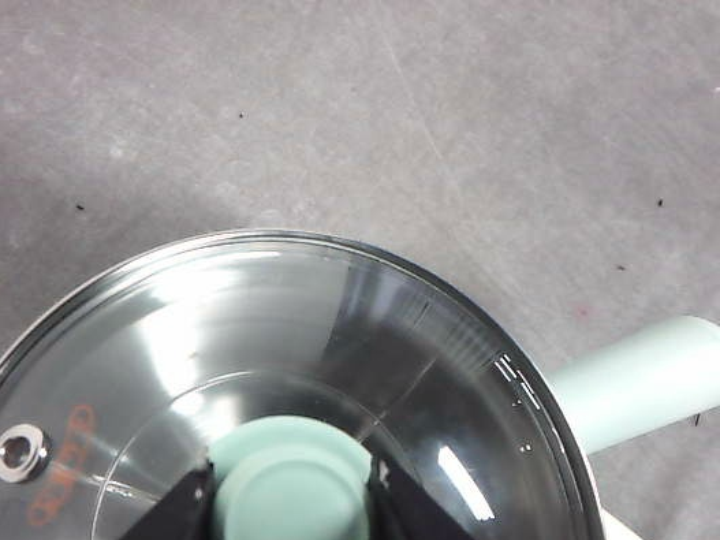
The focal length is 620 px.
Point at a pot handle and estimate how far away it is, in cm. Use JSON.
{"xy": [648, 382], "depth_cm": 19.5}
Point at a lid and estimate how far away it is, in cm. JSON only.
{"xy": [215, 334], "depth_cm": 17.1}
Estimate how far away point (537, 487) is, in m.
0.158
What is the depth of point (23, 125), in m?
0.337
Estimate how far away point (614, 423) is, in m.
0.195
